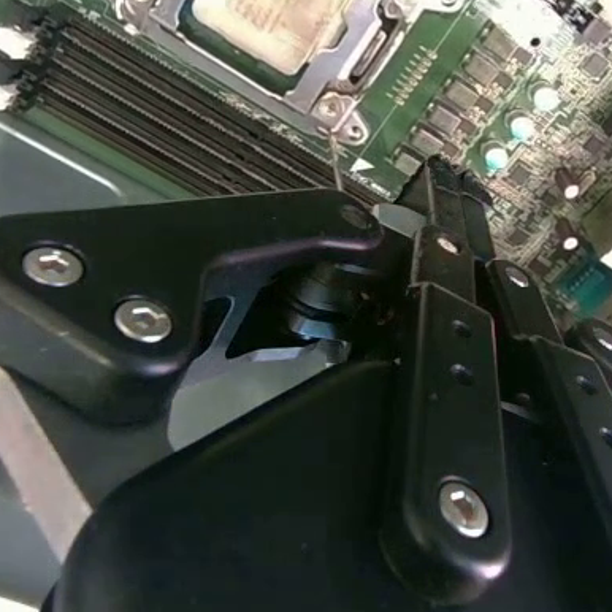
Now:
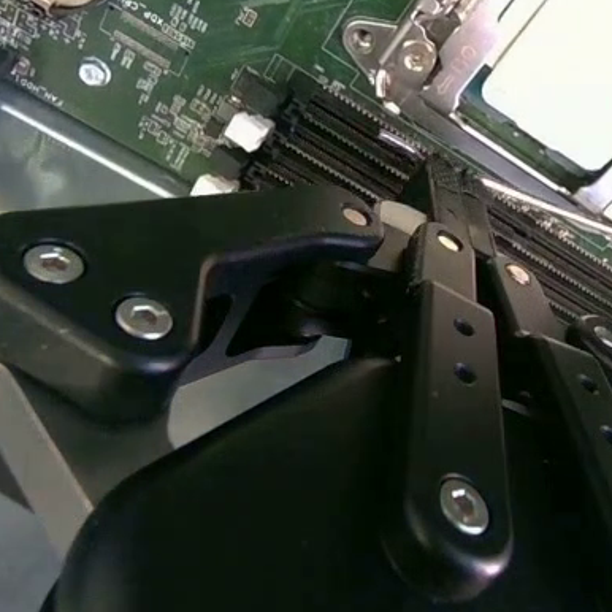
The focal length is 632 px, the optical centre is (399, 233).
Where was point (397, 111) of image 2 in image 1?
[136, 32]
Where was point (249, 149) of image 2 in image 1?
[15, 58]
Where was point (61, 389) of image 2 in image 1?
on the gripper
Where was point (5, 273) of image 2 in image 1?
on the gripper
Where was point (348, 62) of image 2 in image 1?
out of view
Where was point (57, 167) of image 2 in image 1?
out of view
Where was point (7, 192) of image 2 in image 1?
out of view
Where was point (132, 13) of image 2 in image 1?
out of view
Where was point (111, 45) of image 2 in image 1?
out of view
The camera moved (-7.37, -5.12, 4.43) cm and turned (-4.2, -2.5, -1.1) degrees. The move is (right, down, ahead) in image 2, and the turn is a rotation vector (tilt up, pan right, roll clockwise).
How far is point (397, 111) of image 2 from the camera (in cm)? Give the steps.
In image 1: (136, 32)
Lens distortion: small
With the camera's turn undone = (136, 32) rotated by (4.2, 2.5, 1.1) degrees = (166, -21)
Shift in x = 166 − 397 = -231 px
Pixels from centre = 166 − 399 = -233 px
Depth = (focal length × move right − pixels from centre × move ahead) / shift = (632 × (-7.37) − (-233) × 4.43) / (-231) = (-4657.84 − (-1032.19)) / (-231) = -3625.65 / (-231) = 15.7 cm
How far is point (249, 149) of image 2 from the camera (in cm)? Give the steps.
In image 1: (15, 58)
Lens distortion: small
With the camera's turn undone = (15, 58) rotated by (4.2, 2.5, 1.1) degrees = (47, 5)
Shift in x = 47 − 249 = -202 px
Pixels from centre = 47 − 399 = -352 px
Depth = (focal length × move right − pixels from centre × move ahead) / shift = (632 × (-7.37) − (-352) × 4.43) / (-202) = (-4657.84 − (-1559.36)) / (-202) = -3098.48 / (-202) = 15.3 cm
